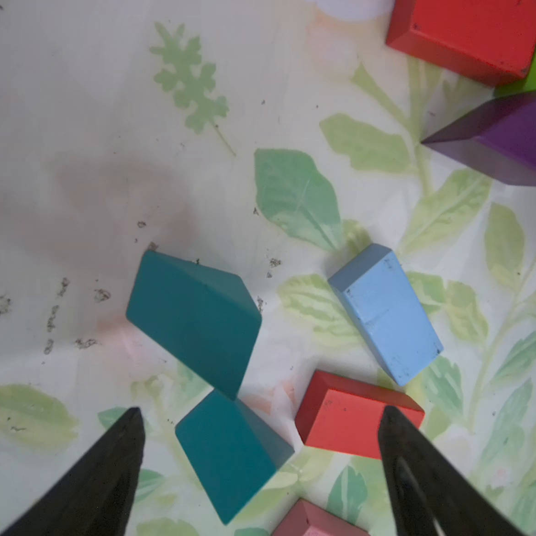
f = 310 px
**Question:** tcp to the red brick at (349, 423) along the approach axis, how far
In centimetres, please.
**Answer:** 3.5

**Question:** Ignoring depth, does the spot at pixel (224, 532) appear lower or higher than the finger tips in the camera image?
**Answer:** lower

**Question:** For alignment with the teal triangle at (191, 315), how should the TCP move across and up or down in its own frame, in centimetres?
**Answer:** 2.6 left and 2.1 up

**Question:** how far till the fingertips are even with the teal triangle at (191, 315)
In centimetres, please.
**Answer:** 2.5

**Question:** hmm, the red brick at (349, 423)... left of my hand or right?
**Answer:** right

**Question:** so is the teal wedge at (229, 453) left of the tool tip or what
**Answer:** yep

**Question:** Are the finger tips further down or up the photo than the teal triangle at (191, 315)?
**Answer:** down

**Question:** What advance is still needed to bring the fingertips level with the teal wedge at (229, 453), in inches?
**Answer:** 0.7

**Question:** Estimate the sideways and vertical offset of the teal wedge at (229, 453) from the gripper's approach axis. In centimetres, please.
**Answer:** 1.5 left and 4.3 down

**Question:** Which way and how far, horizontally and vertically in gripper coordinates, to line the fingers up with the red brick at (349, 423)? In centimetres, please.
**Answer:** 4.0 right and 4.8 down

